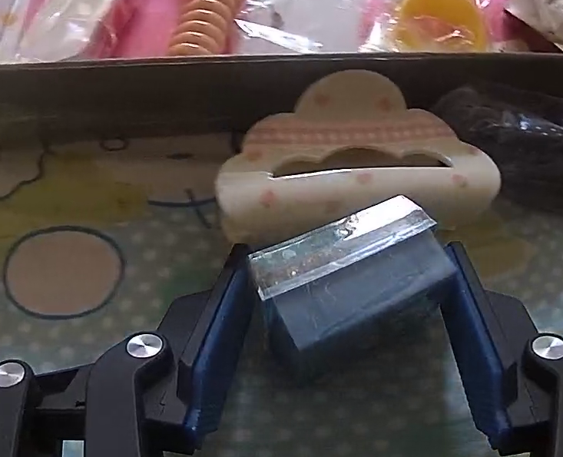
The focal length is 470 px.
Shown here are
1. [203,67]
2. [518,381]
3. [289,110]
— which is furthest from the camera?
[289,110]

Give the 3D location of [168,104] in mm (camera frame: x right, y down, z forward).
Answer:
(-32, -33, 125)

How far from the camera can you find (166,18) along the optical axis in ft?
0.531

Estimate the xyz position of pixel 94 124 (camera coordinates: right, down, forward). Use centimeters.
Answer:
(-5.6, -2.8, 12.9)

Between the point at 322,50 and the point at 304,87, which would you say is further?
the point at 322,50

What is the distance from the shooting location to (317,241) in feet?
0.350

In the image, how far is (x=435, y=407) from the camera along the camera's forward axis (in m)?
0.114

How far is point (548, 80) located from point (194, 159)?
0.388 ft

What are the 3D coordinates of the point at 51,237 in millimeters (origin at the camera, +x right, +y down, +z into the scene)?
(-66, 5, 124)

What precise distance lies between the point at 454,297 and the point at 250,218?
5.1 centimetres

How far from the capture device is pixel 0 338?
0.362ft

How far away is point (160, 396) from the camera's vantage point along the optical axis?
0.252ft

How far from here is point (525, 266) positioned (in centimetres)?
13.6

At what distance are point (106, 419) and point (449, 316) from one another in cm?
7.7

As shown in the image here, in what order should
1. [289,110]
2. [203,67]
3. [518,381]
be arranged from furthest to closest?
[289,110] > [203,67] > [518,381]

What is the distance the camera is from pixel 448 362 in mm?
120

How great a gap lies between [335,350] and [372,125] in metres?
0.062

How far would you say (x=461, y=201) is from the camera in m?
0.119

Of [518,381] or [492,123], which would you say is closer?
[518,381]

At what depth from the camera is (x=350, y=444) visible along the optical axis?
10.9 cm

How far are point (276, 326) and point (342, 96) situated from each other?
6.4 centimetres

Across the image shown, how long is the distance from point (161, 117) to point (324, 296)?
70mm

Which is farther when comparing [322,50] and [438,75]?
[322,50]
